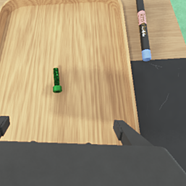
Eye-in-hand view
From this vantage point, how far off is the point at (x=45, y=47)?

It's roughly 0.22 m from the lens.

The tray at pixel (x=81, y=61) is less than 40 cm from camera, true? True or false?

true

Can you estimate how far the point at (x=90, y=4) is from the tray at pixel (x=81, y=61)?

Estimated: 0.11 m.

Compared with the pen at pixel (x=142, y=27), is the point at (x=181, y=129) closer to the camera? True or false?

true

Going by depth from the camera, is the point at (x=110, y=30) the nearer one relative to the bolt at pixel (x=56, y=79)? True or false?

false

